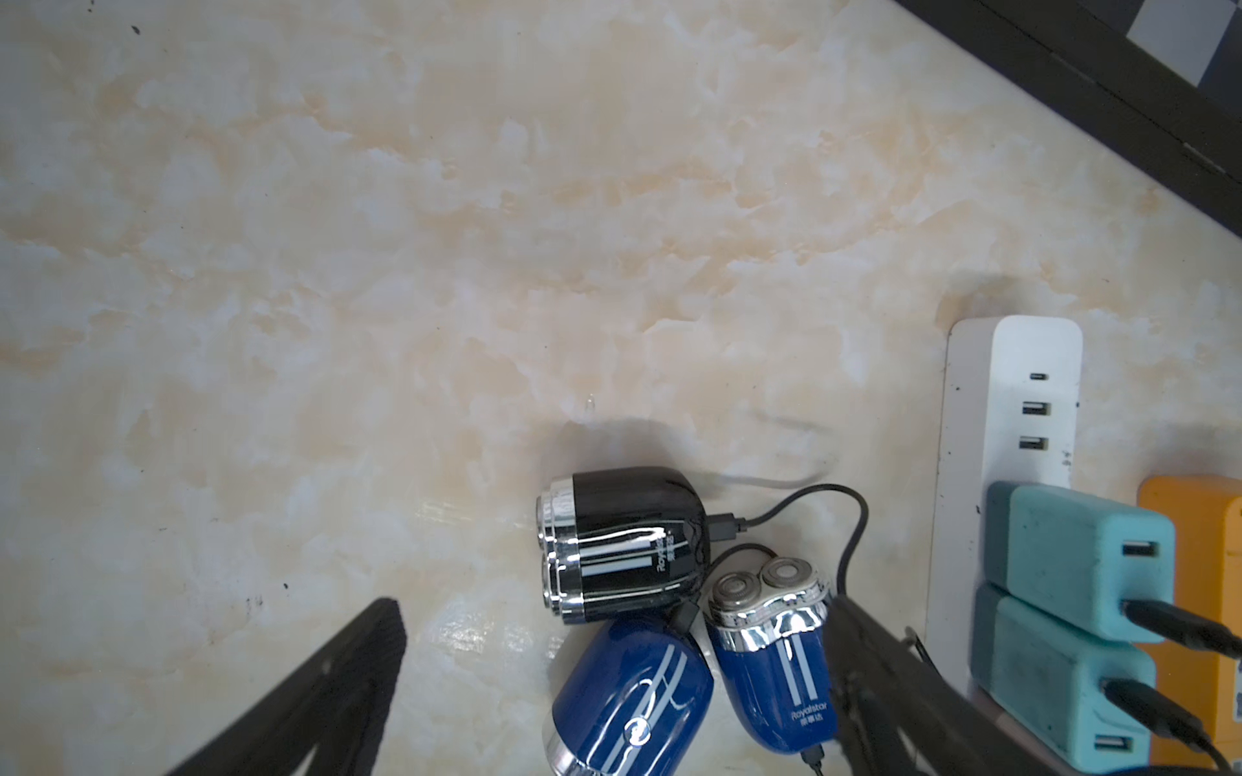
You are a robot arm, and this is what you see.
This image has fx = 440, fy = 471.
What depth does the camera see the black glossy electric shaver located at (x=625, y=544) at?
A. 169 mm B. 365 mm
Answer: A. 169 mm
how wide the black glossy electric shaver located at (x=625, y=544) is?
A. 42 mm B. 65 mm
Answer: B. 65 mm
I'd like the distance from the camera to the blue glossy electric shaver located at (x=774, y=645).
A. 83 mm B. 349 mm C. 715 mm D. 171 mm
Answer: D. 171 mm
